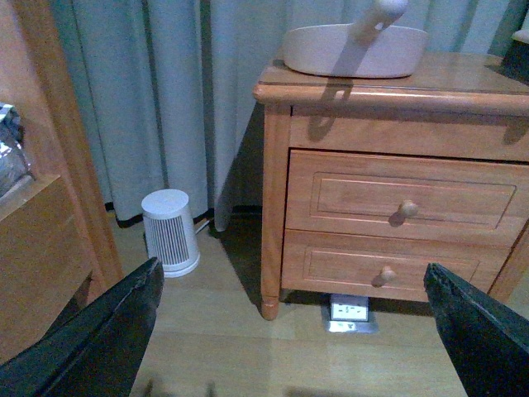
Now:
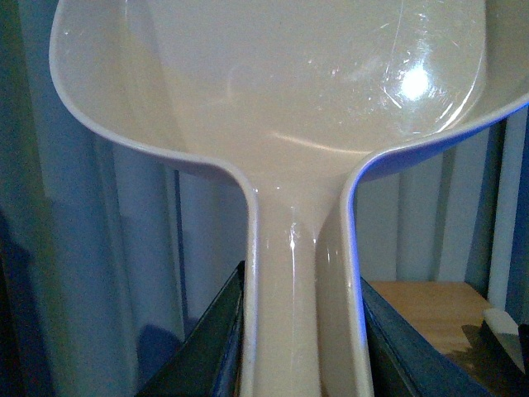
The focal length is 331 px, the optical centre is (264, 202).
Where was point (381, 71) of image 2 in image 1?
out of view
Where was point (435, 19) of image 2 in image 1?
out of view
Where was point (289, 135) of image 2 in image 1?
out of view
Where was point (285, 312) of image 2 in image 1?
moved
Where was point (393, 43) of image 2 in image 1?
out of view
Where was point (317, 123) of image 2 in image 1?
out of view
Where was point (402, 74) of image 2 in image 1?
out of view
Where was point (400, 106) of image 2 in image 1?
out of view
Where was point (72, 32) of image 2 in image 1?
out of view
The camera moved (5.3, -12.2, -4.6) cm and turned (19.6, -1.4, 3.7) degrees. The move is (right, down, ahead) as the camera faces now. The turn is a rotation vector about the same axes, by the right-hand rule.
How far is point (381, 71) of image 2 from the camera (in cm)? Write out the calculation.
Same point in image 1: out of view, so can't triangulate
Depth by eye ≈ 17.2 cm
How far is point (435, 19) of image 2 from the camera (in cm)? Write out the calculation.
Same point in image 1: out of view, so can't triangulate
Depth by eye ≈ 17.5 cm
